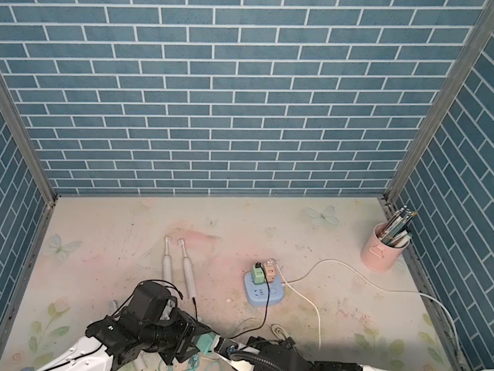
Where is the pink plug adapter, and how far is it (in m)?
(270, 265), 0.961 m
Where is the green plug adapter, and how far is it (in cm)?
(258, 277), 94.9 cm
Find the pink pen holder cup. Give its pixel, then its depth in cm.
(385, 243), 100.2 cm
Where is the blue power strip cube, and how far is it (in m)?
(256, 294), 0.966 m
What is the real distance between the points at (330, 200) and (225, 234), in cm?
40.9
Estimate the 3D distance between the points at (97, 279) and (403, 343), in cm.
83.2
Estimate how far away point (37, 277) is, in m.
1.038
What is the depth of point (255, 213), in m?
1.199
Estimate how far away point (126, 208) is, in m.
1.214
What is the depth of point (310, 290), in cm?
100.8
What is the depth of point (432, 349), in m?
0.903
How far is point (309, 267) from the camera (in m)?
1.053
